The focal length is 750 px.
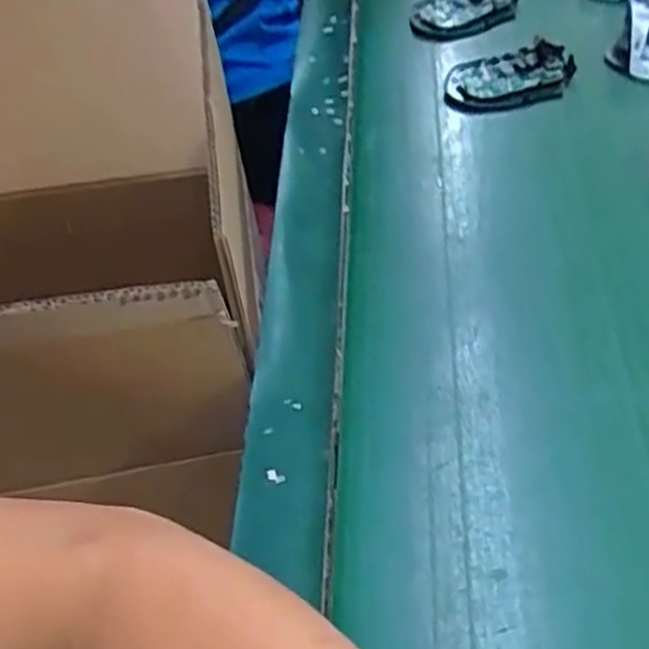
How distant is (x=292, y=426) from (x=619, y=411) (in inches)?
7.74

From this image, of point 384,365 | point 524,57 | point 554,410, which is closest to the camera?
point 554,410

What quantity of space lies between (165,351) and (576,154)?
1.231 feet

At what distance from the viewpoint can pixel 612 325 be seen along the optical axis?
18.58 inches

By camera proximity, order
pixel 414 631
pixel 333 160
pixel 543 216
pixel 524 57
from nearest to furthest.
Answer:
pixel 414 631, pixel 543 216, pixel 333 160, pixel 524 57

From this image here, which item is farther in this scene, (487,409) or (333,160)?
(333,160)

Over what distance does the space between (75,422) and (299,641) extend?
0.796ft

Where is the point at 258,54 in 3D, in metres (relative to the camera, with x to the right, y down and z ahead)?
(-0.068, -0.303, 0.980)

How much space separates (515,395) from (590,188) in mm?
225

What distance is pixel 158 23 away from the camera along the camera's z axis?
85.1 centimetres

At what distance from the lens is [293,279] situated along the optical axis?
520 millimetres

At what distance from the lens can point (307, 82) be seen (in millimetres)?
698

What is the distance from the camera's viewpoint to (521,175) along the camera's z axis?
600 mm

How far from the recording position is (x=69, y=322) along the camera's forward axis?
421 millimetres

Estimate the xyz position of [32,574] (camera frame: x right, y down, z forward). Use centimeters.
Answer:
(-11.0, 9.7, 29.1)

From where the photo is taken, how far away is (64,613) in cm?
28.7

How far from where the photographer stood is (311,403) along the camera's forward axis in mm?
449

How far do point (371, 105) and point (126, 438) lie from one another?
0.36 metres

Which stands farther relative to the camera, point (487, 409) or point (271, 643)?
point (487, 409)

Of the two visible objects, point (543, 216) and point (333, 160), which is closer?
point (543, 216)

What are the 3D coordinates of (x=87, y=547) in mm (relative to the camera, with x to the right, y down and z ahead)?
(-95, 92, 307)

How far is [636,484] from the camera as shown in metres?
0.40

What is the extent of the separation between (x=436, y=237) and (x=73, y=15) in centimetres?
53.1
